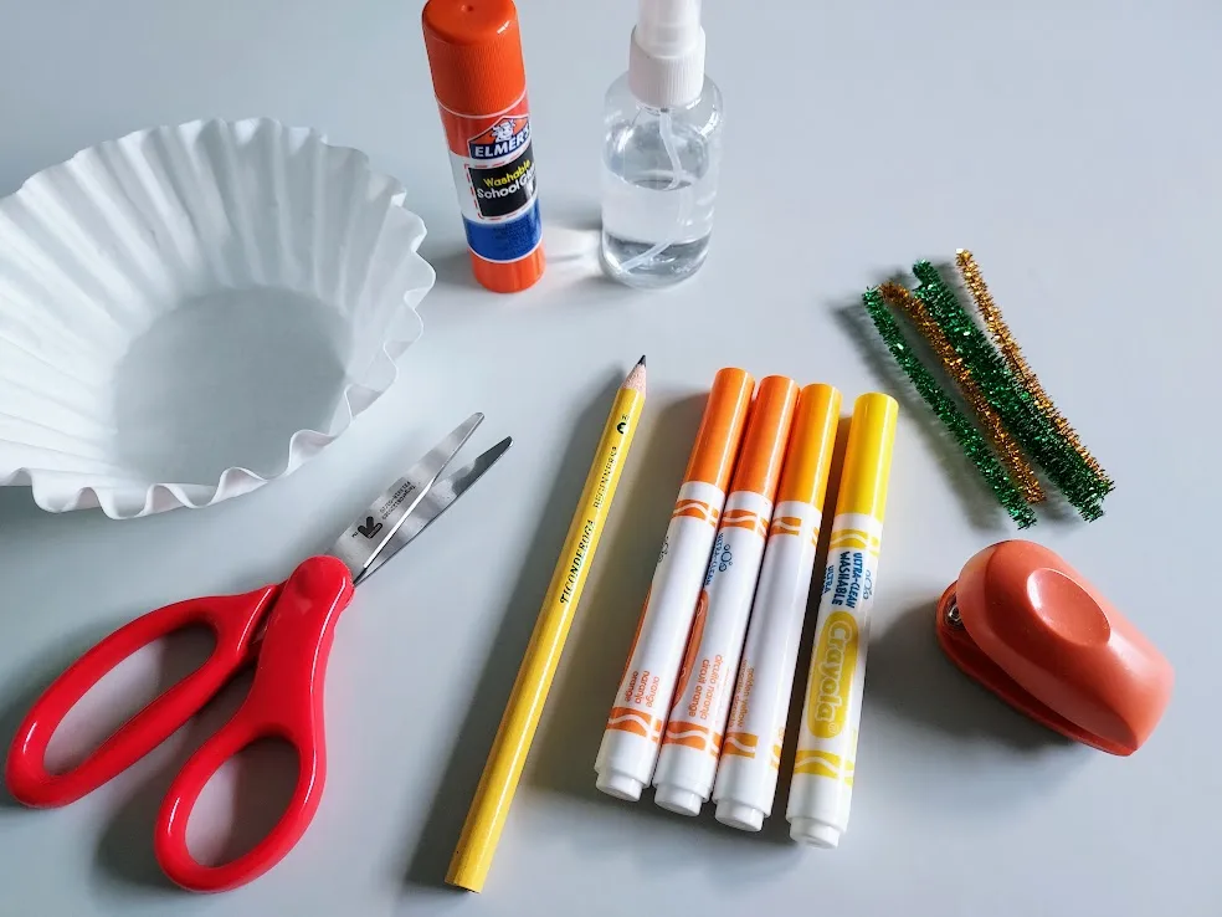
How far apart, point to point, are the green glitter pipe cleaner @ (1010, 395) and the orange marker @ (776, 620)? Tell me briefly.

I'd say 12 cm.

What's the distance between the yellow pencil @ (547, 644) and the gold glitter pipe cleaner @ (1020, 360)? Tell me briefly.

Looks like 18 cm.

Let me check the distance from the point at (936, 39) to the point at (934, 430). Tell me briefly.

Close to 19 cm.

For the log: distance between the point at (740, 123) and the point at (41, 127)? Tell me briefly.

About 26 cm, straight-line.

